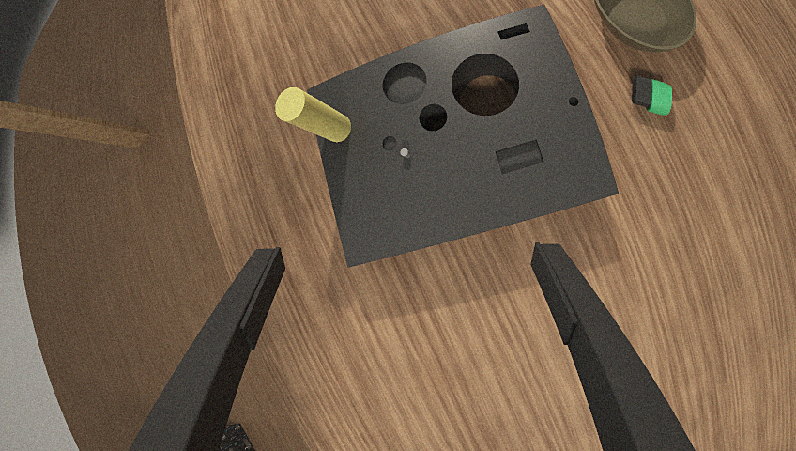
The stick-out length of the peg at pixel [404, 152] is 0.008m.
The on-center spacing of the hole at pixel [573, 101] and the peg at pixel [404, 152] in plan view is 0.129m.
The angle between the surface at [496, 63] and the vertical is 0°.
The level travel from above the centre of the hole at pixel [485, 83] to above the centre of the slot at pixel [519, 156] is 0.060m.
